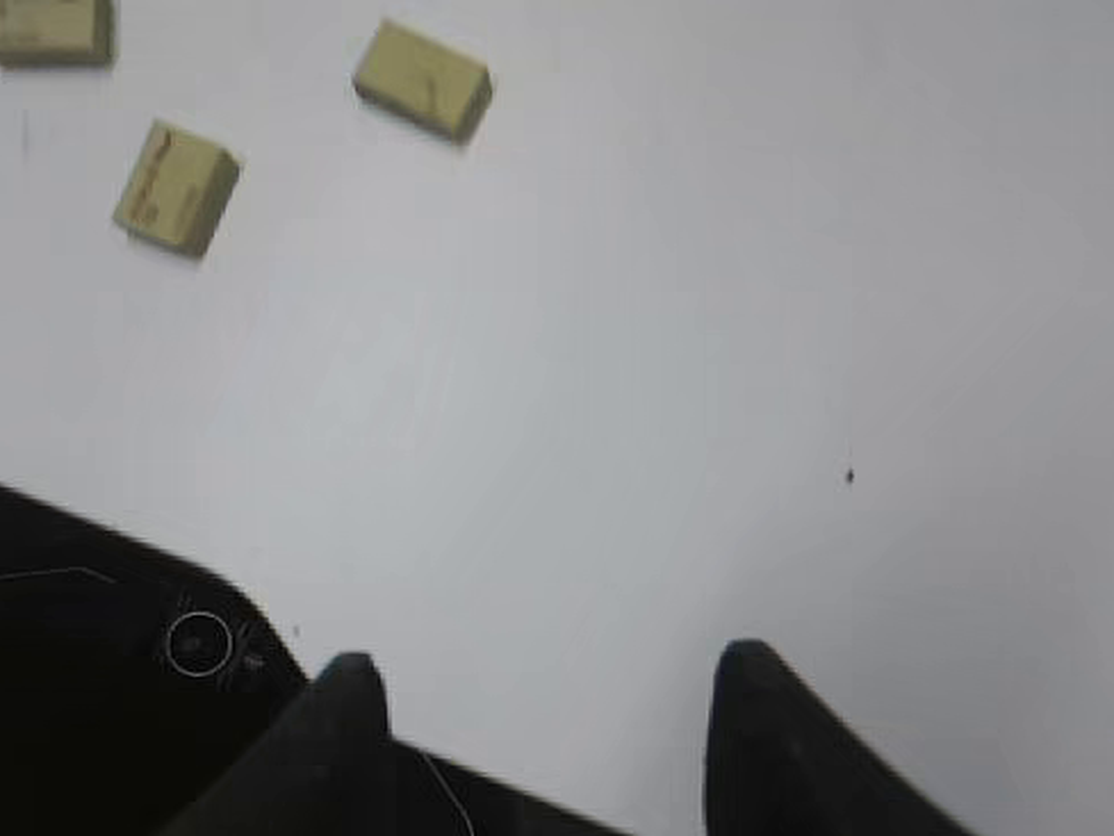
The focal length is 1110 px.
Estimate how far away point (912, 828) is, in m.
0.084
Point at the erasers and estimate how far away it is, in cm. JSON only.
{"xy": [178, 185], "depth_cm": 29.7}
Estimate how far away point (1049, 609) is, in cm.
30.3
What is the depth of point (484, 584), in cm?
30.4
